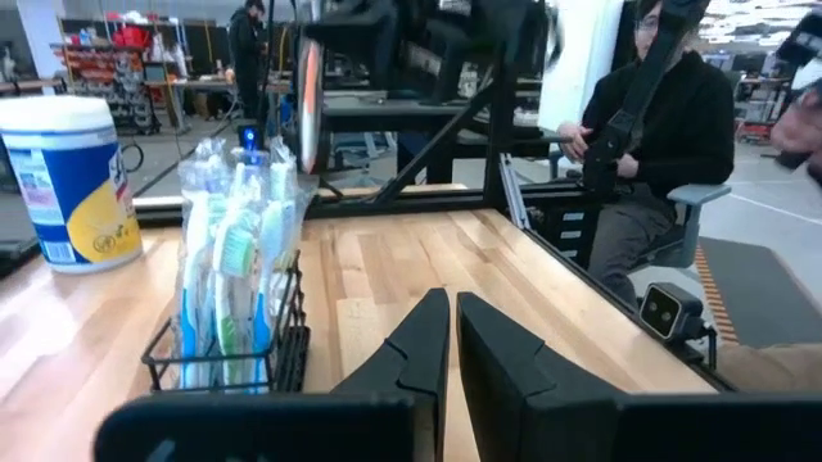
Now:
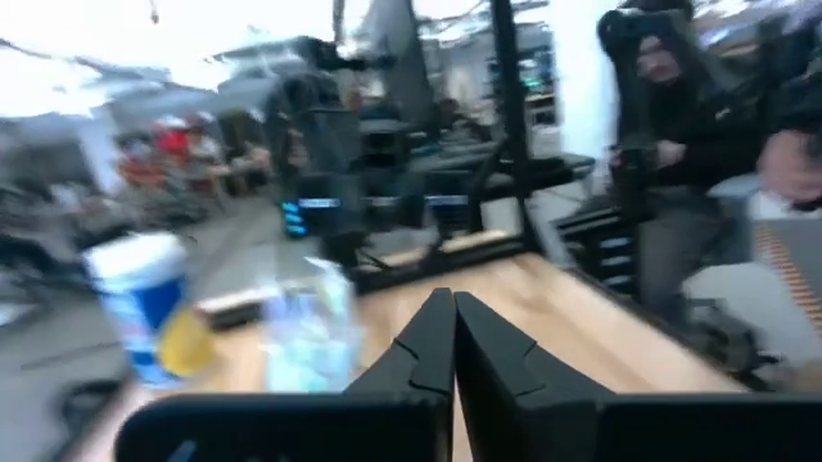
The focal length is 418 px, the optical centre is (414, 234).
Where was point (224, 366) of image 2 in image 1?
[142, 259]
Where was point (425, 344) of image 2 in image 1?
on the gripper
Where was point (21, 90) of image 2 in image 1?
out of view
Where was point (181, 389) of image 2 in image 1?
[88, 274]
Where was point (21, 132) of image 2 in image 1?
out of view
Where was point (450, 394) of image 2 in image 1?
on the gripper
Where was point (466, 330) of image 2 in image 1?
on the gripper
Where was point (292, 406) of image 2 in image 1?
on the gripper
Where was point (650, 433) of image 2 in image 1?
on the gripper
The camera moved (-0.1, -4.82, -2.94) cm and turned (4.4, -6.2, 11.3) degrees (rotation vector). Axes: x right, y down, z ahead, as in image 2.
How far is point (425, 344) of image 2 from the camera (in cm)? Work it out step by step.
Match in image 1: it moves with the camera, so can't triangulate
Estimated depth ≈ 7.5 cm
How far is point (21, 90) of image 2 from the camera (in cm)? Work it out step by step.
Match in image 1: out of view, so can't triangulate
Estimated depth ≈ 343.6 cm
